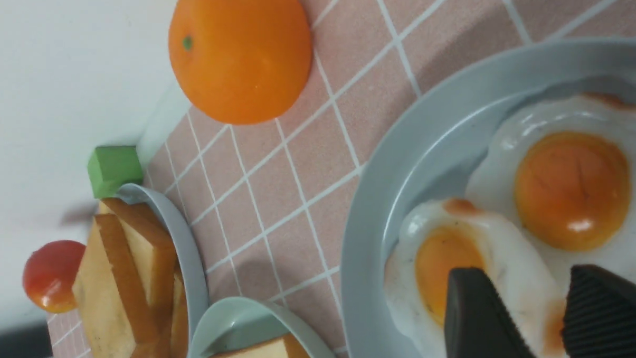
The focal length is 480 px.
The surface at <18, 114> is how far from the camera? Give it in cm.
35.2 cm
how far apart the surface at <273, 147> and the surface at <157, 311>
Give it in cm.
16.8 cm
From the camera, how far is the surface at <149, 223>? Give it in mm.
387 mm
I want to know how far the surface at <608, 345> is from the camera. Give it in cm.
8.9 cm
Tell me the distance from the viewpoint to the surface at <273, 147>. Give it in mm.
287 mm
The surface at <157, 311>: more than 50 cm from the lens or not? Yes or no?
No
